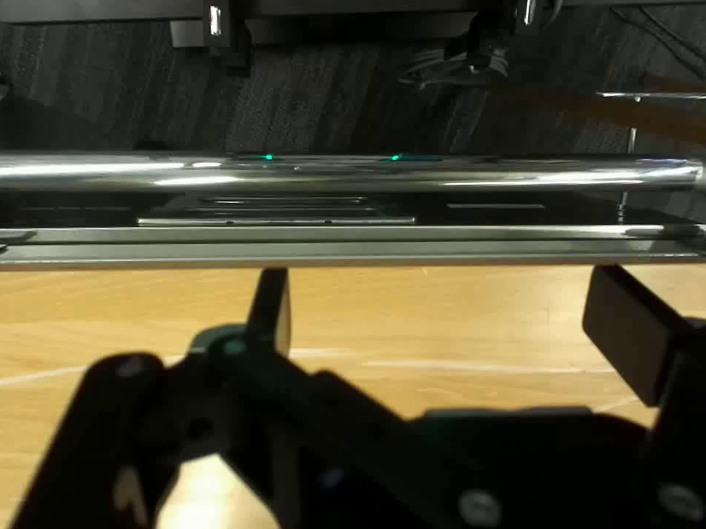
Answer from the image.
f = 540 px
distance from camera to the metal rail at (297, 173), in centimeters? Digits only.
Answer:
32.8
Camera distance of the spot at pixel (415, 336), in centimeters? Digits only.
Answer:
33.6
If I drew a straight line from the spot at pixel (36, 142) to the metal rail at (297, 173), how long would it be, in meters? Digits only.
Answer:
0.925
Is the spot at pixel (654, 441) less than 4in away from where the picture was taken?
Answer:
Yes
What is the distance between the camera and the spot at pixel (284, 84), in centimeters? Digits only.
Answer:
103.5
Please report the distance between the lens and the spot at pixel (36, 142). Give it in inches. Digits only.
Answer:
40.8
